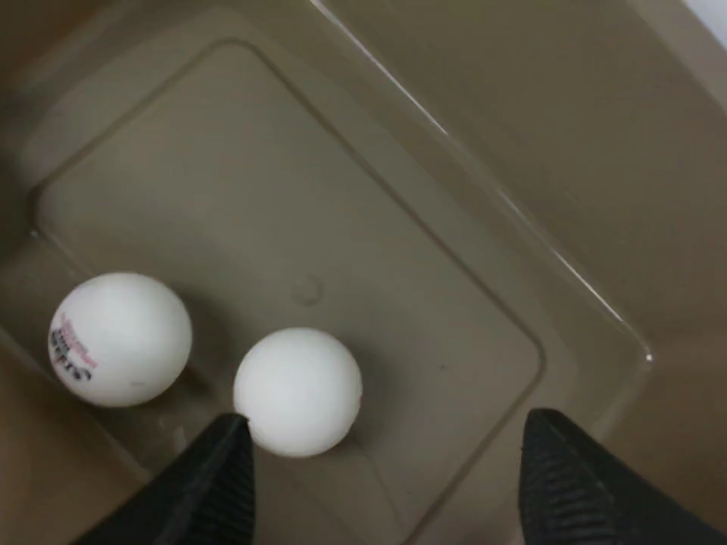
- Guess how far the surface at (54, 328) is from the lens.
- 19.3 centimetres.
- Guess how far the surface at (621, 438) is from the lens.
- 26.1 centimetres.
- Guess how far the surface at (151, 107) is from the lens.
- 24.7 centimetres.
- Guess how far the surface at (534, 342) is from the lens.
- 26.8 centimetres.
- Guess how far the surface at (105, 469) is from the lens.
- 21.0 centimetres.
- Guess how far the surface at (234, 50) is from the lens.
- 25.9 centimetres.
